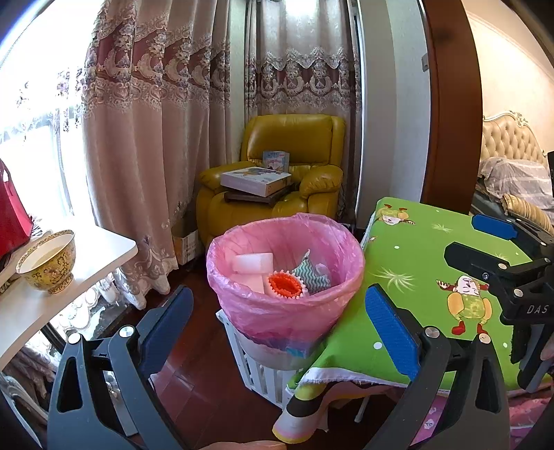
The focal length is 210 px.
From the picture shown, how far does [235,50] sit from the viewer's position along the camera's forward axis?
4.492 feet

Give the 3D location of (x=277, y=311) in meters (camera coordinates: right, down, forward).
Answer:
(-0.002, 0.094, 0.231)

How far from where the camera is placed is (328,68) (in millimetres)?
1458

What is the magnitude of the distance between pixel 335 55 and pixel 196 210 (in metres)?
1.740

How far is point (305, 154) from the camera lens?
1.565 m

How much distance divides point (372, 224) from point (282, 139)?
50.88 inches

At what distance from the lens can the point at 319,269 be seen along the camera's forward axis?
0.400 meters

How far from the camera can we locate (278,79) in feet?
5.405

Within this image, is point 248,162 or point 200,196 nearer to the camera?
point 200,196

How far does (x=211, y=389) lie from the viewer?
2.189ft

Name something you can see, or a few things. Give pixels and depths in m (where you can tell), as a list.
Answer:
- orange foam net [285,285]
- pink bag [287,312]: 0.230 m
- zigzag-patterned wrapper [306,273]: 0.380 m
- yellow bowl [48,261]
- yellow armchair [277,194]: 1.223 m
- green cartoon cloth [422,277]: 0.299 m

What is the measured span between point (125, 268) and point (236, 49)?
190.6 centimetres

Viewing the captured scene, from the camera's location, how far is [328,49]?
135.8 centimetres

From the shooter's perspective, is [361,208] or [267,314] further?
[361,208]

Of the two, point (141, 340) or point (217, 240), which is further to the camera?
point (217, 240)

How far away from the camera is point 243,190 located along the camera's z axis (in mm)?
1140

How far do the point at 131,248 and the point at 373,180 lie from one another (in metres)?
1.718

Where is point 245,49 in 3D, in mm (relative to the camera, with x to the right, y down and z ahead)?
(-317, -1693, 1469)
